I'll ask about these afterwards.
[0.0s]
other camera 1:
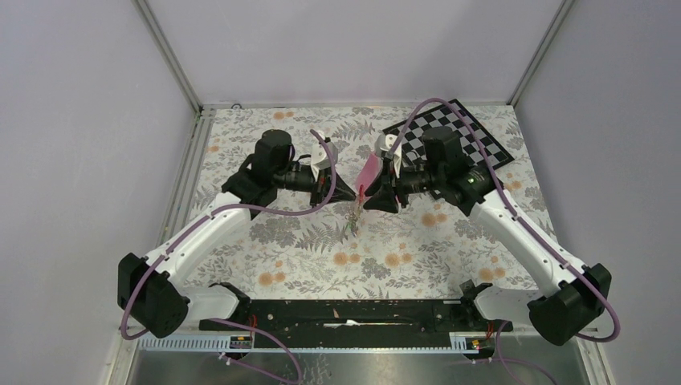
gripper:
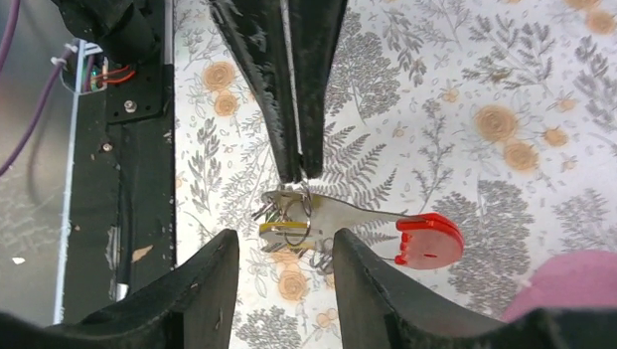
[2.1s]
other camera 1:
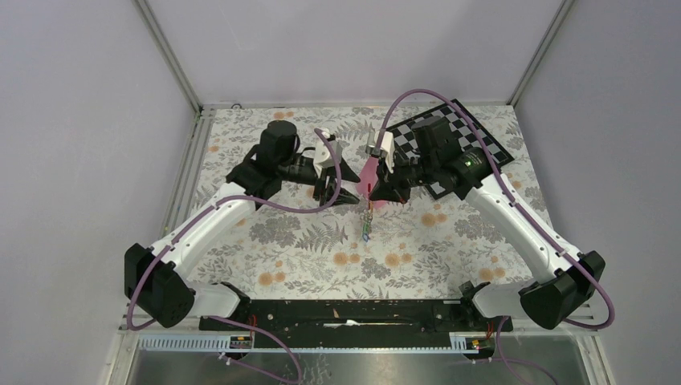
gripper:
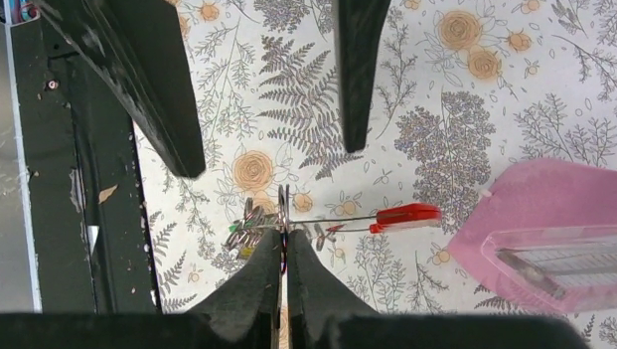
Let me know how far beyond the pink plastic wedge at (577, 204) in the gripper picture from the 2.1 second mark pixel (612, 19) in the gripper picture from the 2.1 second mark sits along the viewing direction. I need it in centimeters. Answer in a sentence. With the pink plastic wedge at (577, 204) in the gripper picture from the 2.1 second mark set to zero depth, pixel (612, 19) in the gripper picture from the 2.1 second mark sits at 15.6 cm.
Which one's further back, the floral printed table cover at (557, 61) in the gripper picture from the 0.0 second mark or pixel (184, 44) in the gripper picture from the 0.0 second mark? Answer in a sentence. Of the floral printed table cover at (557, 61) in the gripper picture from the 0.0 second mark and pixel (184, 44) in the gripper picture from the 0.0 second mark, the more distant from the viewpoint is pixel (184, 44) in the gripper picture from the 0.0 second mark.
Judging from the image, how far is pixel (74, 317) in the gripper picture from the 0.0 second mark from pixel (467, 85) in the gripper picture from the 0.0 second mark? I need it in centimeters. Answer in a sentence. The distance separating pixel (74, 317) in the gripper picture from the 0.0 second mark and pixel (467, 85) in the gripper picture from the 0.0 second mark is roughly 46.7 cm.
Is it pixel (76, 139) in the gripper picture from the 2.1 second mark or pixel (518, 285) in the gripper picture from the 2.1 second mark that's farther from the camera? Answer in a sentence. Of the two, pixel (76, 139) in the gripper picture from the 2.1 second mark and pixel (518, 285) in the gripper picture from the 2.1 second mark, the farther is pixel (76, 139) in the gripper picture from the 2.1 second mark.
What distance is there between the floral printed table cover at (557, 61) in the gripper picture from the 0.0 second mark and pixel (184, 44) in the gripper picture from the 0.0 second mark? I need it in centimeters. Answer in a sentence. The 3D distance between the floral printed table cover at (557, 61) in the gripper picture from the 0.0 second mark and pixel (184, 44) in the gripper picture from the 0.0 second mark comes to 41.7 cm.
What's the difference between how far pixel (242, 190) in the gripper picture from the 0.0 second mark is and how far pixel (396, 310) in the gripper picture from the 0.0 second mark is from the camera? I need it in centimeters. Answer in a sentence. The range offset of pixel (242, 190) in the gripper picture from the 0.0 second mark beyond pixel (396, 310) in the gripper picture from the 0.0 second mark is 36.7 cm.
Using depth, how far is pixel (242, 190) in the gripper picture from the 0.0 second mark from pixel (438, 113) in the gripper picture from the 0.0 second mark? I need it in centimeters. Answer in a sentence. The direct distance between pixel (242, 190) in the gripper picture from the 0.0 second mark and pixel (438, 113) in the gripper picture from the 0.0 second mark works out to 21.6 cm.
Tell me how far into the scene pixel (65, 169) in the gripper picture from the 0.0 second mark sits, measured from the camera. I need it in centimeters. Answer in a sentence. Pixel (65, 169) in the gripper picture from the 0.0 second mark sits 48.2 cm from the camera.
